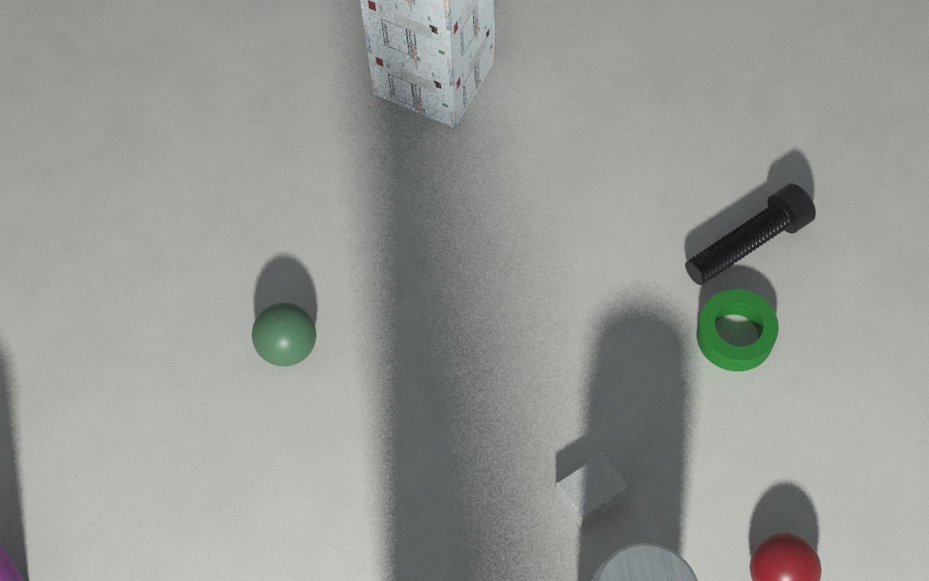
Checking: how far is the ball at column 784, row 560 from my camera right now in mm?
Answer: 827 mm
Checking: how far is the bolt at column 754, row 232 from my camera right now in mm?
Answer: 944 mm
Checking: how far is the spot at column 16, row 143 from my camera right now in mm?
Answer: 1018 mm
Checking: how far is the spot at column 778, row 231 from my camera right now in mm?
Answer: 954 mm
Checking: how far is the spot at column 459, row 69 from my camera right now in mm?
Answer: 962 mm
